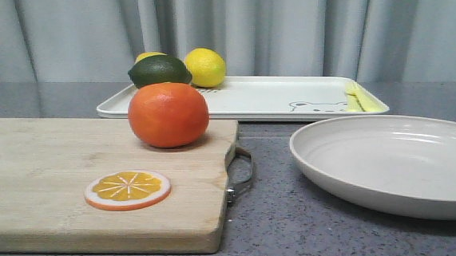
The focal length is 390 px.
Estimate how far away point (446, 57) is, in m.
0.772
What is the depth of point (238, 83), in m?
0.722
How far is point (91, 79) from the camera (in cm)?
75.1
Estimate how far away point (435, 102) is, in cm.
81.4
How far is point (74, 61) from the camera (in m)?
0.748
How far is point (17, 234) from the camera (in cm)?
22.9
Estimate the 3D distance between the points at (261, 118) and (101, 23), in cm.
41.5
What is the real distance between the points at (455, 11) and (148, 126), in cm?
68.7
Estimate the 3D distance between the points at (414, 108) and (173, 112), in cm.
65.9
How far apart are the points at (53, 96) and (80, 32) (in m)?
0.141
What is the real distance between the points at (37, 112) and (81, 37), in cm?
17.6
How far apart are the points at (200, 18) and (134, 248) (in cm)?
63.2
